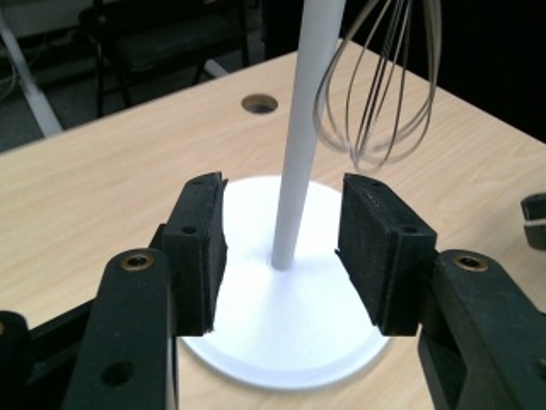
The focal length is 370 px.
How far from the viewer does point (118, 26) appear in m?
1.03

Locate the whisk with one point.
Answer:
(381, 84)

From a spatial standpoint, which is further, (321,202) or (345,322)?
(321,202)

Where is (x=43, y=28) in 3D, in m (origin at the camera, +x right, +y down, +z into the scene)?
(-0.871, -0.671, 1.364)

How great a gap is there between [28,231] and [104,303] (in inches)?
13.52

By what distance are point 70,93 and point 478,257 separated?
1.77 m

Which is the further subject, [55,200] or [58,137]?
[58,137]

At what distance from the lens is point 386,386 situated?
0.27m

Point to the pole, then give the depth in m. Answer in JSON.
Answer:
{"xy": [306, 135], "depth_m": 0.219}

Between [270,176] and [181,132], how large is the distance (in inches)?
5.41

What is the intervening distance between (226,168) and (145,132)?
117mm

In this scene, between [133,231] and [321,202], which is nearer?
[133,231]

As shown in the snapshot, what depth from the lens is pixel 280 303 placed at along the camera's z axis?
30.0 cm

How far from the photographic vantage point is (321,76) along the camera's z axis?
19.3cm

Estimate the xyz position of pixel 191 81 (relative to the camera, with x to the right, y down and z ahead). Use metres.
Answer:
(-0.362, -0.551, 1.637)

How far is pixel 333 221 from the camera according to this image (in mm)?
360

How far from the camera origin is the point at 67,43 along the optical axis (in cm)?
172.0

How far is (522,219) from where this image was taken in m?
0.40

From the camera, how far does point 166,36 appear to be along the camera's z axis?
104.6 centimetres
